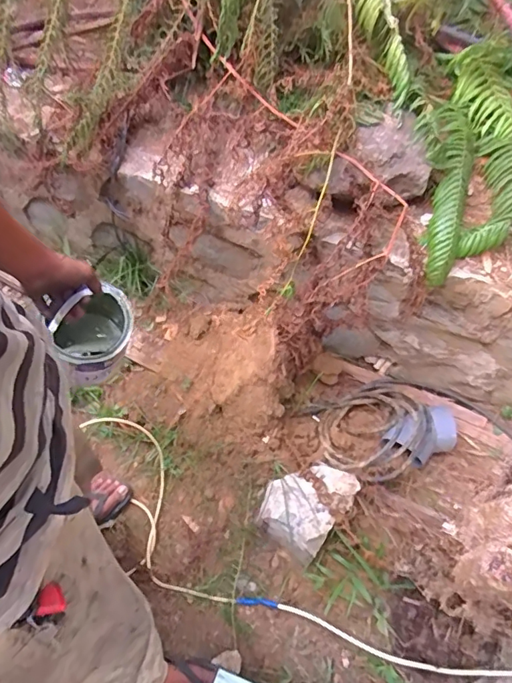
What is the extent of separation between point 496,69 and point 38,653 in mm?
1498

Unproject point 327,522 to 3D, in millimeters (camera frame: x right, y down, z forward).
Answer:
(162, 409, 1130)

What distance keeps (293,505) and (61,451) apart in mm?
730

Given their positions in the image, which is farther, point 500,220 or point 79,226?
point 79,226

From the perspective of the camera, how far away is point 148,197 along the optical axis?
1275mm

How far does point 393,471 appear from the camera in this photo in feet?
4.106

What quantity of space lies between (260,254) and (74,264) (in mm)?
615

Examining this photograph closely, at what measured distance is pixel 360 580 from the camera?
1.146 m

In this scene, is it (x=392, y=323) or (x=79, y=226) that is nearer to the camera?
(x=392, y=323)

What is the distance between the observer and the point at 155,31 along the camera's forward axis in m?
1.205

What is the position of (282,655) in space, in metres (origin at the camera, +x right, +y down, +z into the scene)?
(0.058, 0.696, 1.106)

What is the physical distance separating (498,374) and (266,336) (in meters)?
0.594

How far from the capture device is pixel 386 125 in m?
1.093

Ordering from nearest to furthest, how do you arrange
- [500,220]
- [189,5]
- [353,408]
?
[500,220] → [189,5] → [353,408]

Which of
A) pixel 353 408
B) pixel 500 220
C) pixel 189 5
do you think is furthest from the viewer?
pixel 353 408

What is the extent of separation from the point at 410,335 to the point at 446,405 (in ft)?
0.781

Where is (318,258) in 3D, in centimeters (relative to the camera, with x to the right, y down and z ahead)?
(14.6, -19.4, 116.8)

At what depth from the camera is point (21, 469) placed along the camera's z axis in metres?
0.416

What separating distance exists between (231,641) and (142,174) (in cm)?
111.4

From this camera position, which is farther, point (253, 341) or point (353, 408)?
point (353, 408)

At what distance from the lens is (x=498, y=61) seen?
123.3cm

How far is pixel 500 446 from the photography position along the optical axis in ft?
4.284

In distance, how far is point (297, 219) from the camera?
1146mm
